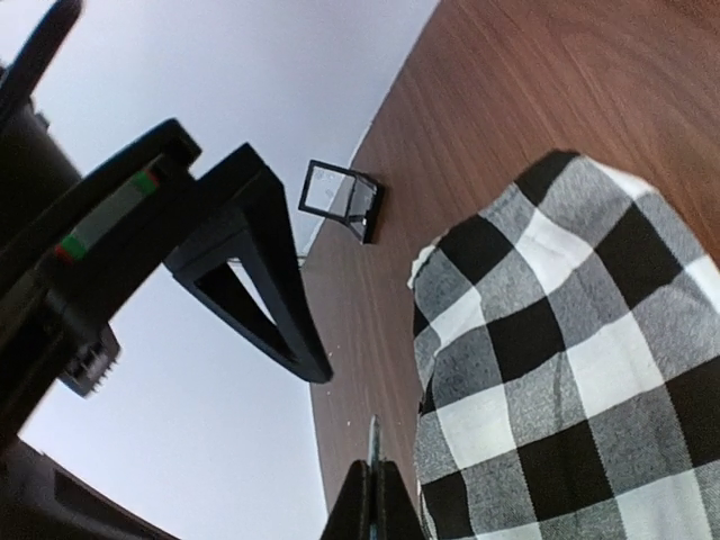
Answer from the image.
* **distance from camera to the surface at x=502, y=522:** 0.154 meters
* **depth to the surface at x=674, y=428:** 0.113 meters
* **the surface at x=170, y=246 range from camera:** 0.077 meters
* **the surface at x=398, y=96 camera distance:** 0.395 meters
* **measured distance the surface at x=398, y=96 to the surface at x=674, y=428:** 0.402 meters
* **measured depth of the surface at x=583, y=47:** 0.175 meters
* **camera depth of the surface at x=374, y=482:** 0.084 meters
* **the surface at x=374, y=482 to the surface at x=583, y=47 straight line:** 0.247 meters
